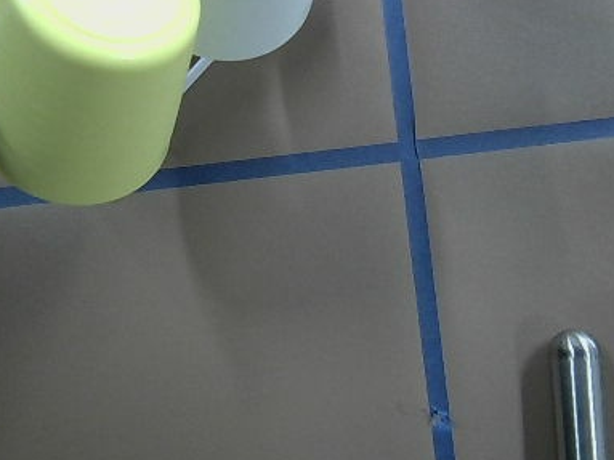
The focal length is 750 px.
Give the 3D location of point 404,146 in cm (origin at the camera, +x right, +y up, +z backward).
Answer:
(4.8, 4.1, -36.9)

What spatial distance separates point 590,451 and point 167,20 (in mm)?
274

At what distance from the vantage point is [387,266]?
0.368 meters

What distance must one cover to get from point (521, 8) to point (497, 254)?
0.401 feet

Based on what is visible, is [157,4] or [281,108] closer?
[157,4]

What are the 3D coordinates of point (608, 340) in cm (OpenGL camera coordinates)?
(15.0, -5.5, -36.9)

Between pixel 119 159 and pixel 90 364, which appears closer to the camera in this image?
pixel 119 159

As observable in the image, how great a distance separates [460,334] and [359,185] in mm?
89

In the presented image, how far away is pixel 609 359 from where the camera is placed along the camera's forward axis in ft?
1.211

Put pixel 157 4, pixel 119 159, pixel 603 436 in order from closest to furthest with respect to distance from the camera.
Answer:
pixel 157 4 < pixel 119 159 < pixel 603 436

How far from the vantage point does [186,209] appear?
36.6 cm

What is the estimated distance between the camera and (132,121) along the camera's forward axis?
0.239 meters

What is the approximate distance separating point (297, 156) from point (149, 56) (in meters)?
0.156

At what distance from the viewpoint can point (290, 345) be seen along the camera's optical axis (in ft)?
1.199

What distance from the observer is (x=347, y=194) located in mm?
368

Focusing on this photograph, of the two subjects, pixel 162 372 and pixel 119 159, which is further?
pixel 162 372

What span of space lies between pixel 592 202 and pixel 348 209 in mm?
122

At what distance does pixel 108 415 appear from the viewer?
1.190ft

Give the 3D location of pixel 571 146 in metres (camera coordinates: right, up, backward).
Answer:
(0.132, 0.041, -0.371)

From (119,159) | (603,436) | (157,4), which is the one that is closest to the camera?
(157,4)

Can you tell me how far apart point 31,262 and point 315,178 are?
0.472 ft

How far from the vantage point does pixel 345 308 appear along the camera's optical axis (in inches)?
14.43

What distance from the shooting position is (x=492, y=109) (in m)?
0.371
